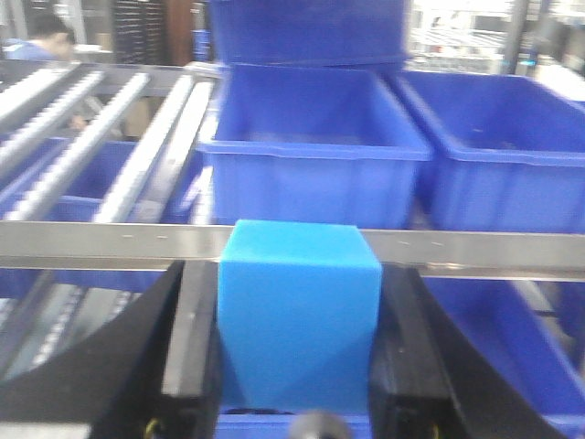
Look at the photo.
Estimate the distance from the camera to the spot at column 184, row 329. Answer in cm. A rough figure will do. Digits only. 9
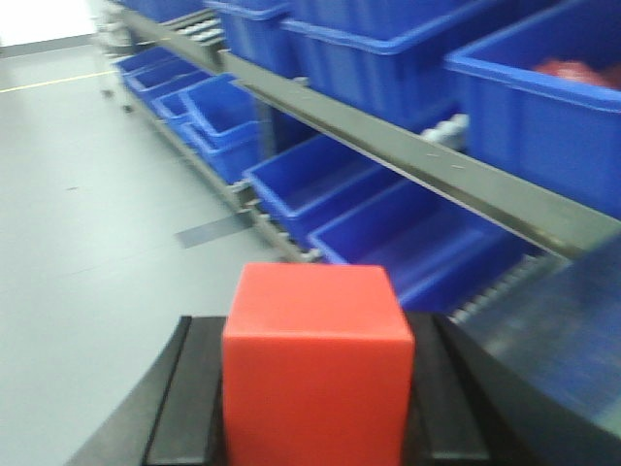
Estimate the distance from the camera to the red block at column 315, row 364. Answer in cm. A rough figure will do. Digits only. 8
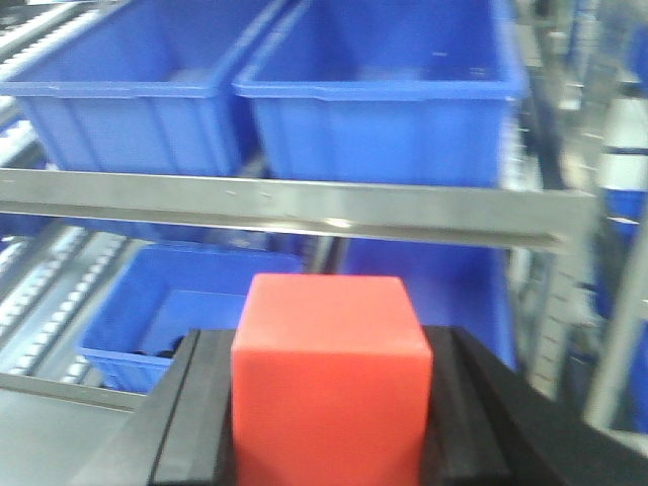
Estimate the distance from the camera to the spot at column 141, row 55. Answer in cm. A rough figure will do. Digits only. 102
